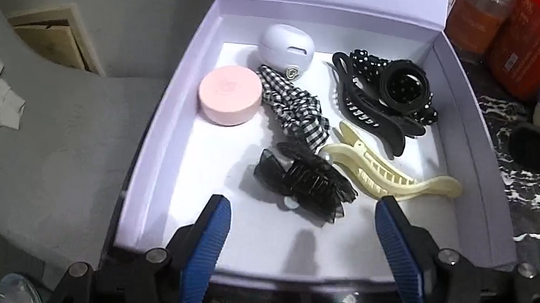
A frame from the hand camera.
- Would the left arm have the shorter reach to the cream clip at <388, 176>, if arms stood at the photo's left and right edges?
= no
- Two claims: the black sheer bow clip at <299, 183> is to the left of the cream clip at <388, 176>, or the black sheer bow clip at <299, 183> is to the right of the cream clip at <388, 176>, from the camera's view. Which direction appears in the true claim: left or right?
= left
